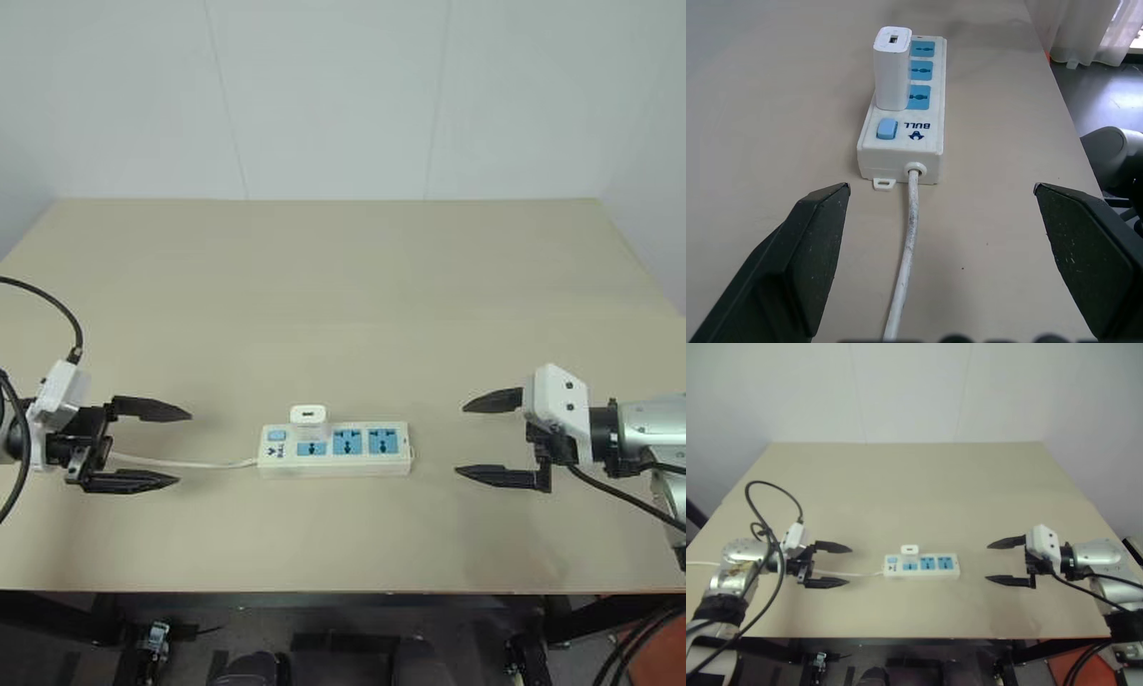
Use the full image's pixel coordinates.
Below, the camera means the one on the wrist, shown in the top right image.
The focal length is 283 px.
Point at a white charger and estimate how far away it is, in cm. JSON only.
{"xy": [891, 68], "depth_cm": 17.8}
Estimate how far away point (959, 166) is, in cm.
21.4
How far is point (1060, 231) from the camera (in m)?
0.085
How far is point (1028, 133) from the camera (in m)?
0.236
